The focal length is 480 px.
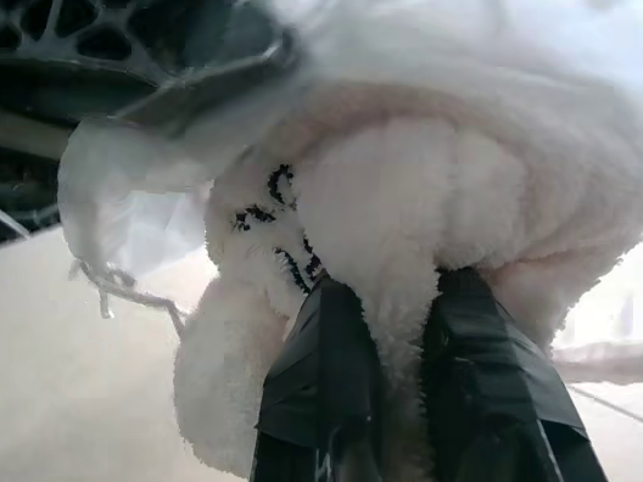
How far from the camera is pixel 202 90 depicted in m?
0.084

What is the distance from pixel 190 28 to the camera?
0.268 feet

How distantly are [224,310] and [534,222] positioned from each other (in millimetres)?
61

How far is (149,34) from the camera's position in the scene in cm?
8.3

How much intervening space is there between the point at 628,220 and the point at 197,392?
8.5cm

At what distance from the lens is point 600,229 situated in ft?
0.257

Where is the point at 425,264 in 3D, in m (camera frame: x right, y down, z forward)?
(0.014, 0.003, 0.067)

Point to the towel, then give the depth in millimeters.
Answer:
(439, 224), 68 millimeters

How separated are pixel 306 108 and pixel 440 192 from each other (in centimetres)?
2.6

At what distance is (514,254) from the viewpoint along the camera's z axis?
7.5 cm

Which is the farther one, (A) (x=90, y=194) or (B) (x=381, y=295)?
(A) (x=90, y=194)

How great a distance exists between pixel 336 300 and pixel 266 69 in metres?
0.041

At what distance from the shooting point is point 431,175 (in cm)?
7.1

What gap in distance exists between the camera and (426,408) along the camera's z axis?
69 mm

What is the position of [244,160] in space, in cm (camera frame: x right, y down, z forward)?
(-1.4, -1.5, 9.0)

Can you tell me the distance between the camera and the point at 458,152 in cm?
7.3
